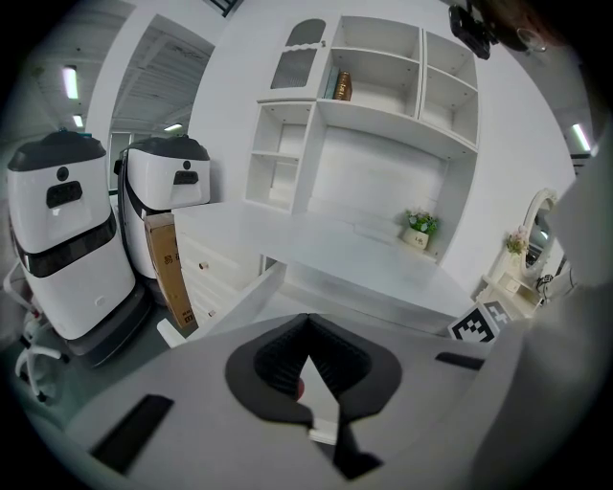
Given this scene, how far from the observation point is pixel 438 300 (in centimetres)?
25.2

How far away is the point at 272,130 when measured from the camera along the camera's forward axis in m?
0.652

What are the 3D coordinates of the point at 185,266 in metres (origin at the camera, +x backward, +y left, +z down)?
(-0.454, 0.462, 0.080)

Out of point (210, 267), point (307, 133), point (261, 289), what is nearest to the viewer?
point (261, 289)

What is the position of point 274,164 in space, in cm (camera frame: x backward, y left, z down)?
(-80.1, 19.7, -49.5)

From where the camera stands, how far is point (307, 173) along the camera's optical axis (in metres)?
0.648

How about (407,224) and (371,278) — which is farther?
(407,224)

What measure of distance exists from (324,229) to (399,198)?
481 mm

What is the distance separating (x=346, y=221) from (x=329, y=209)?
0.120 m

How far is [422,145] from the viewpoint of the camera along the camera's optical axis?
0.503 metres

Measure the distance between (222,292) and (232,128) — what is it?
1.121 metres

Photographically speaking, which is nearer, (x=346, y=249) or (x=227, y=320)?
(x=227, y=320)

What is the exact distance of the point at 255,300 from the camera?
266 millimetres

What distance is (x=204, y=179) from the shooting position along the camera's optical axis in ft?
2.597

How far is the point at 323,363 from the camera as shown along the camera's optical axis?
0.086 metres

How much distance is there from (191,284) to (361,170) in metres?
0.958

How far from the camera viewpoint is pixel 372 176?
0.683m

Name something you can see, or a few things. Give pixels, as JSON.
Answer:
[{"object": "cardboard box", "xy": [168, 268]}]
